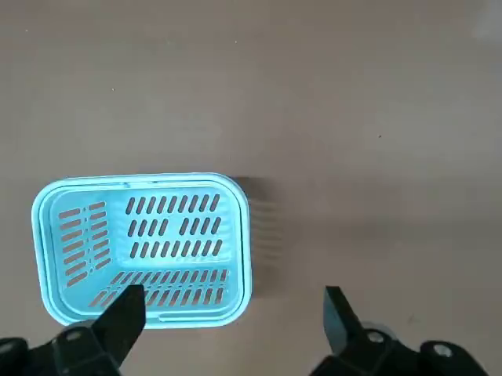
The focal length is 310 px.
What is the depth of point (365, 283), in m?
0.636
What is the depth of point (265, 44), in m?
0.583
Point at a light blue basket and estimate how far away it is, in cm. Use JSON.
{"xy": [169, 233], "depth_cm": 62.9}
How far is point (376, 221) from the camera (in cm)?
62.0
